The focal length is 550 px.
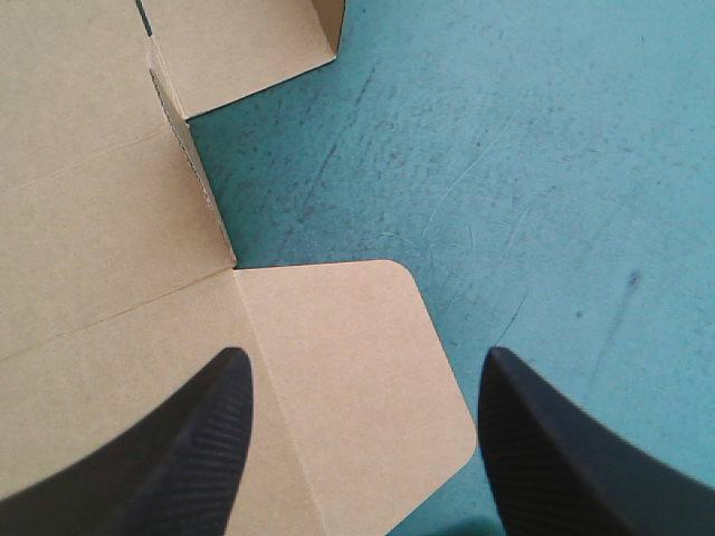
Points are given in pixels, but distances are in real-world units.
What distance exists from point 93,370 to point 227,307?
0.287 feet

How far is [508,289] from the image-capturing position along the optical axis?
326mm

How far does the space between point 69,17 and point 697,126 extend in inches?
15.65

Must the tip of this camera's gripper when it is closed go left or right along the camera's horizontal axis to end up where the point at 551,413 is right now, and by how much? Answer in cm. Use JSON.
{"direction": "right", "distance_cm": 3.0}

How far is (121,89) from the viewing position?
0.35 metres

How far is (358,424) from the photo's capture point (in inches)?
12.57

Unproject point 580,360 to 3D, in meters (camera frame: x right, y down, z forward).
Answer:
(0.128, 0.068, 0.319)

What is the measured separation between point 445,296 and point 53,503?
278 mm

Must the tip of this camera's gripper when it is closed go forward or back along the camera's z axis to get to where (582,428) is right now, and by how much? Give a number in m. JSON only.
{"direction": "back", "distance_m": 0.036}

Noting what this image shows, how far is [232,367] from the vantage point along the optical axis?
10.5 centimetres

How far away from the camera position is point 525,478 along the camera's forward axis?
0.09 meters

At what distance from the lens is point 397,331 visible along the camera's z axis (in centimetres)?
32.6

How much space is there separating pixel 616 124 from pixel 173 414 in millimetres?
322

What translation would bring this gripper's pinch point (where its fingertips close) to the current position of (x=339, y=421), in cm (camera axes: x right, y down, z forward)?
(-1.2, 7.2, 19.8)

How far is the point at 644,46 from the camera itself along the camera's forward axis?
338 mm

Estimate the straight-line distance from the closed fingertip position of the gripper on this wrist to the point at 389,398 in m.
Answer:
0.21

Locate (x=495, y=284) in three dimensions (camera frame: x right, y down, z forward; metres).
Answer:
(0.082, 0.025, 0.327)

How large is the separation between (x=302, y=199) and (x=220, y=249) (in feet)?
0.19

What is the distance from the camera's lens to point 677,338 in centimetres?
31.7

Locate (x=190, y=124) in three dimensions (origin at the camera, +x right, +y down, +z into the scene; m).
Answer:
(-0.105, -0.074, 0.351)

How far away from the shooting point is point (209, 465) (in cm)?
9.3

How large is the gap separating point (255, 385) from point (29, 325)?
14.3 cm

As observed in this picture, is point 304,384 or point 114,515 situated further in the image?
point 304,384

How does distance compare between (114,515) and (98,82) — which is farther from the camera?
(98,82)
